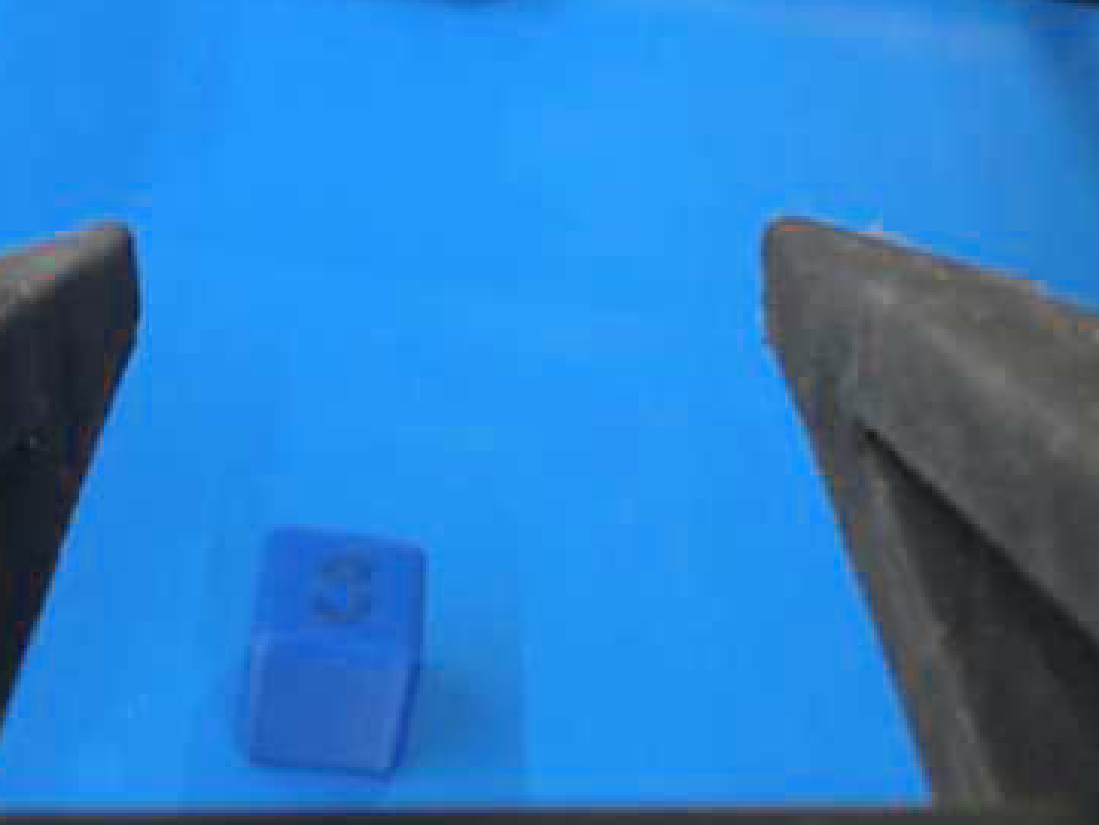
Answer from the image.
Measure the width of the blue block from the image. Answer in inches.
1.5 inches
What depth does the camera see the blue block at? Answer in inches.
17.7 inches
